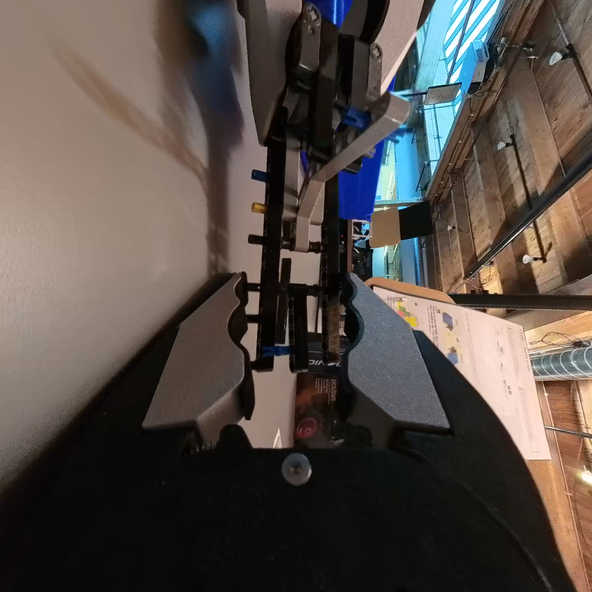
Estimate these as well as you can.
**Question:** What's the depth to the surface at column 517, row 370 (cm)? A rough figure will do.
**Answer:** 54 cm

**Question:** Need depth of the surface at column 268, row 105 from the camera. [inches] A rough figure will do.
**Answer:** 5 in

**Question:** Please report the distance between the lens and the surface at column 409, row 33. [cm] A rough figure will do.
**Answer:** 12 cm

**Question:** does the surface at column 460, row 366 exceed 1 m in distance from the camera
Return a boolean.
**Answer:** false

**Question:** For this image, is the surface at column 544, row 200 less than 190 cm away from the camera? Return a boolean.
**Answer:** false

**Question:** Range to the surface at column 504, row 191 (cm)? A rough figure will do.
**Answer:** 444 cm

